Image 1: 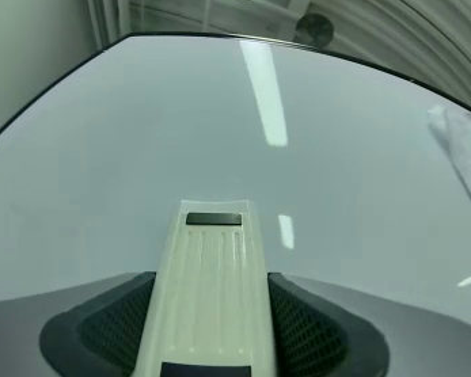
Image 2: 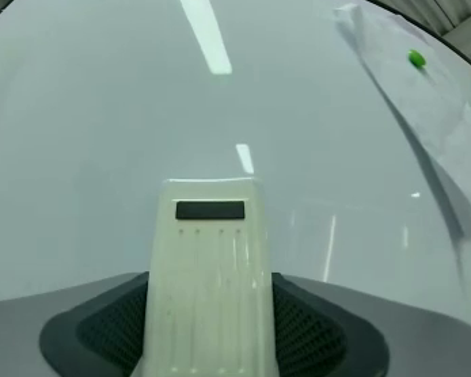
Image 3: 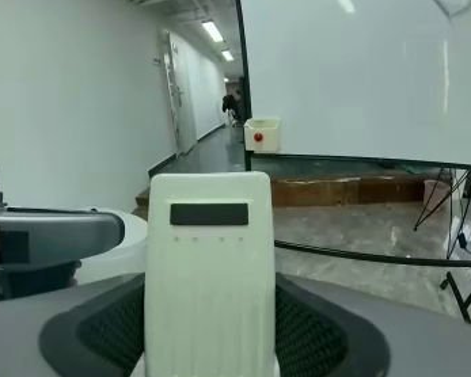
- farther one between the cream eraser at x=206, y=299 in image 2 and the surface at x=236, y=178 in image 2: The surface at x=236, y=178 in image 2.
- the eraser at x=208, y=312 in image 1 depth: 9.3 cm.
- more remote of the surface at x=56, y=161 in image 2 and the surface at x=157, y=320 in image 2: The surface at x=56, y=161 in image 2.
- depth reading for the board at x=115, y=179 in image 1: 17.3 cm.
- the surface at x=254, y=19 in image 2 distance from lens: 18.5 cm.
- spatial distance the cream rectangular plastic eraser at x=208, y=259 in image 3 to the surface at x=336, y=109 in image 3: 77.3 cm.
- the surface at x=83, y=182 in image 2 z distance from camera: 12.4 cm.
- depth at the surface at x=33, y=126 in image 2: 12.8 cm.
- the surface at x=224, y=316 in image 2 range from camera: 8.8 cm.
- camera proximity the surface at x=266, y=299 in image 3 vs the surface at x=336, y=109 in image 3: The surface at x=266, y=299 in image 3.
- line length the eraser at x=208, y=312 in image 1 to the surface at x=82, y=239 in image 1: 12.3 cm.
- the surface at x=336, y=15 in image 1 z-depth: 99.8 cm.
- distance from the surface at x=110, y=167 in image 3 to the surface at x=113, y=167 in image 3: 3.3 cm.
